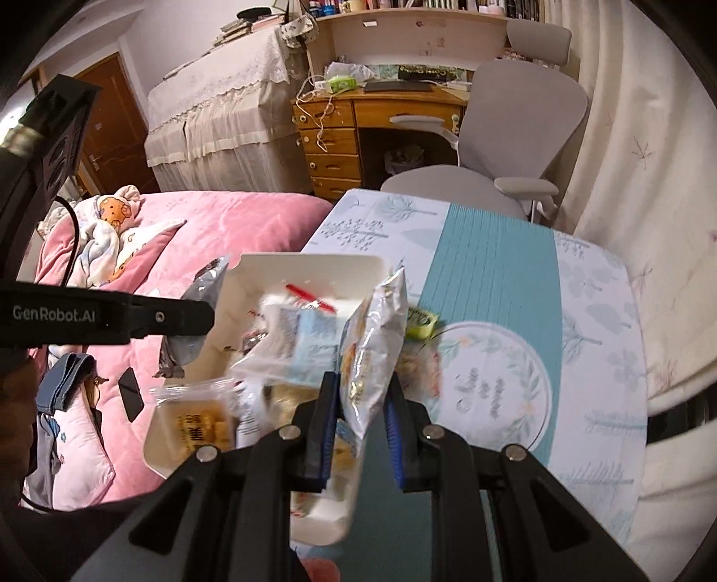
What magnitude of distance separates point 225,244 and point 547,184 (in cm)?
91.0

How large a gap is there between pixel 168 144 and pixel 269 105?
3.402ft

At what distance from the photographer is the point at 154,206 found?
3.416 ft

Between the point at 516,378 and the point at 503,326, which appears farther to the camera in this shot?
the point at 503,326

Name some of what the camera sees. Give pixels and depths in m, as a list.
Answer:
- grey chair (515, 134): 0.648 m
- table (502, 268): 0.412 m
- small yellow-green packet (421, 323): 0.351 m

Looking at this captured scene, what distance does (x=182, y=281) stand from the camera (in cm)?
68.1

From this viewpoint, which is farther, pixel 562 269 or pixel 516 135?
pixel 516 135

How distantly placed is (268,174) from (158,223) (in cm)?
75.0

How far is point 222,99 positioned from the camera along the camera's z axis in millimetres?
1115

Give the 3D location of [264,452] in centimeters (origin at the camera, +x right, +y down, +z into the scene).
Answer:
(-2.6, 4.0, 6.5)

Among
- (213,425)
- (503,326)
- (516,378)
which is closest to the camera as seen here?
(213,425)

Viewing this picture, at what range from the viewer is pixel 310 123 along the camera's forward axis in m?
1.152

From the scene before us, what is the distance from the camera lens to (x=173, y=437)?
23.8cm

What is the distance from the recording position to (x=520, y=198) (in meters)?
0.520

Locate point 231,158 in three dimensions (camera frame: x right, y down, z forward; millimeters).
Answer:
(-782, -913, 1365)

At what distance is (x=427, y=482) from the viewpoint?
63 millimetres

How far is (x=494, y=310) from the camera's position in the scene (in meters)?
0.369

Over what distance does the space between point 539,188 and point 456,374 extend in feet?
1.695
